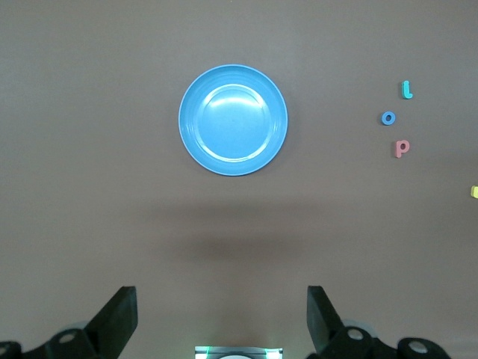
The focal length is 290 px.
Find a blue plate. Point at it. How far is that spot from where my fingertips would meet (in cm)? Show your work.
Where the fingertips would meet: pixel (223, 292), depth ≈ 16.4 cm
Blue plate: pixel (233, 110), depth ≈ 53.6 cm
Ahead = object depth - fingertip depth = 53.6 - 16.4 = 37.2 cm
Right of the fingertips ≈ -0.4 cm
Down from the fingertips ≈ -19.6 cm
Distance = √(ahead² + right² + down²) = √(37.2² + (-0.4)² + (-19.6)²) = 42.0 cm
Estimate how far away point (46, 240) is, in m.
0.587
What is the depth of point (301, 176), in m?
0.562
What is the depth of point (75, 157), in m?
0.557
